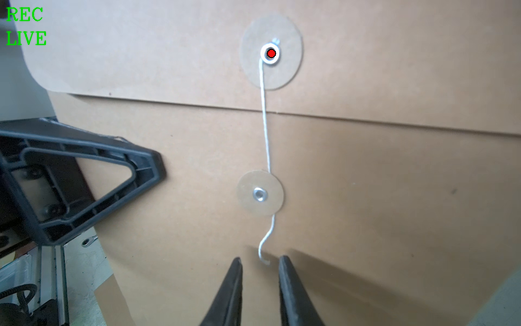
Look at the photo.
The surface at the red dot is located 9.2cm from the end effector's fingertips.
